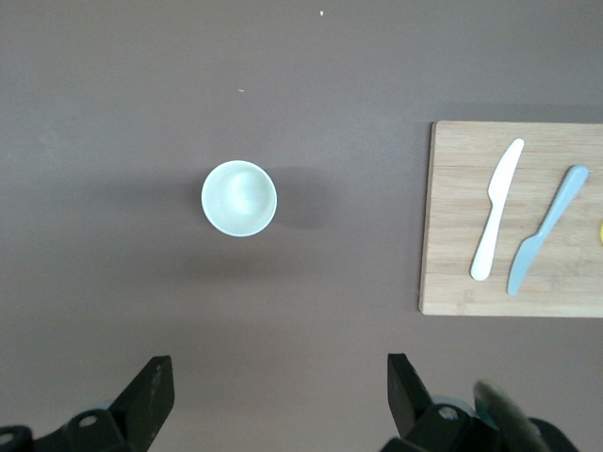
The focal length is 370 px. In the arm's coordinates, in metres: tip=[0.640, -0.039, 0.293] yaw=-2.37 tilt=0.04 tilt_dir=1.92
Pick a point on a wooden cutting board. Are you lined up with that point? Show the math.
Wooden cutting board: at (562, 286)
Spot straight below the gripper: (296, 240)
Error right in the image ≈ 0.331 m
Error up in the image ≈ -0.061 m
Image right, in the arm's axes = (cos(yaw), sin(yaw)) = (cos(-2.37), sin(-2.37)) = (-0.717, -0.697)
Image up, in the arm's axes = (-sin(yaw), cos(yaw)) = (0.697, -0.717)
Move = error right * image right + error up * image up = 0.331 * (-0.717, -0.697) + (-0.061) * (0.697, -0.717) = (-0.280, -0.187) m
Target = tip + move = (0.640, -0.039) + (-0.280, -0.187) = (0.360, -0.226) m
Distance to move = sqrt((-0.280)^2 + (-0.187)^2) = 0.337 m
Lined up (within 0.02 m)? 0.337 >= 0.02, so no
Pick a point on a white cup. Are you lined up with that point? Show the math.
White cup: at (237, 192)
Spot straight below the gripper: (296, 240)
Error right in the image ≈ -0.064 m
Error up in the image ≈ 0.061 m
Image right, in the arm's axes = (cos(yaw), sin(yaw)) = (cos(-2.37), sin(-2.37)) = (-0.717, -0.697)
Image up, in the arm's axes = (-sin(yaw), cos(yaw)) = (0.697, -0.717)
Move = error right * image right + error up * image up = -0.064 * (-0.717, -0.697) + 0.061 * (0.697, -0.717) = (0.088, 0.001) m
Target = tip + move = (0.640, -0.039) + (0.088, 0.001) = (0.728, -0.038) m
Distance to move = sqrt(0.088^2 + 0.001^2) = 0.088 m
Lined up (within 0.02 m)? 0.088 >= 0.02, so no
